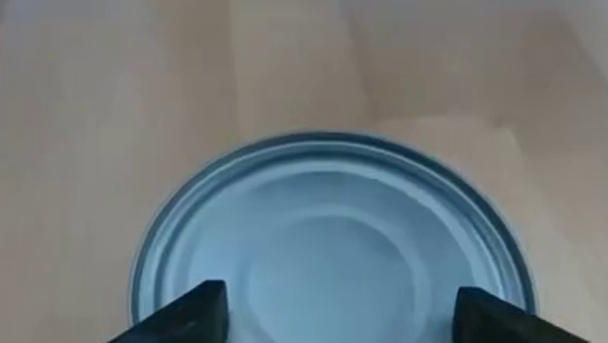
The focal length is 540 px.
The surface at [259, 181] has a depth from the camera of 0.116 m.
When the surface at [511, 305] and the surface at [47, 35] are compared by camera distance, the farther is the surface at [47, 35].
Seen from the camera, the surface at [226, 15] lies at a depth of 0.181 m.
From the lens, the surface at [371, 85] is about 0.164 m away.
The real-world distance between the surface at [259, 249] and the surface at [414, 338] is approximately 0.035 m.
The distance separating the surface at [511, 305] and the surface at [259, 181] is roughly 0.056 m.
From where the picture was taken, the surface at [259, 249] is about 0.107 m away.
